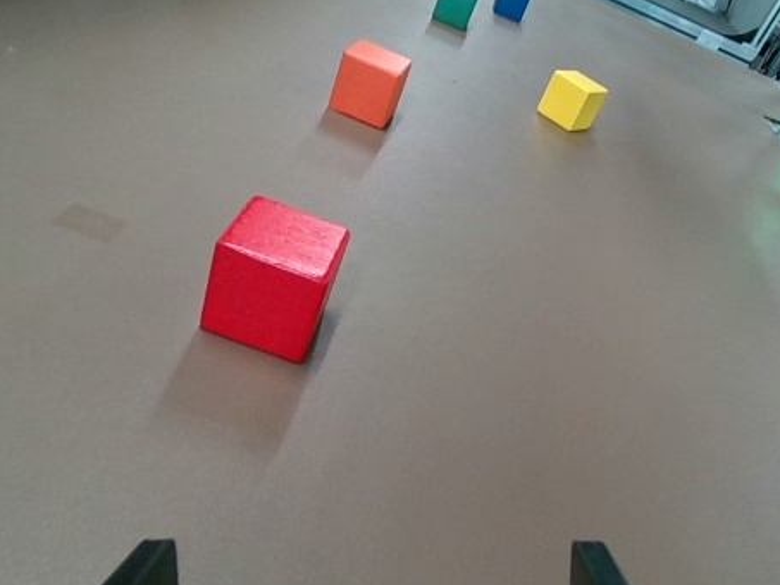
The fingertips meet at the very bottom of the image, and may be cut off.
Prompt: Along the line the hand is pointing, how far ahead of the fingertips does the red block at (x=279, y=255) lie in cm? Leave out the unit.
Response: 12.8

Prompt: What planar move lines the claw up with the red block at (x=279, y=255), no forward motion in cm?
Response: 4.9 to the left and 7.3 up

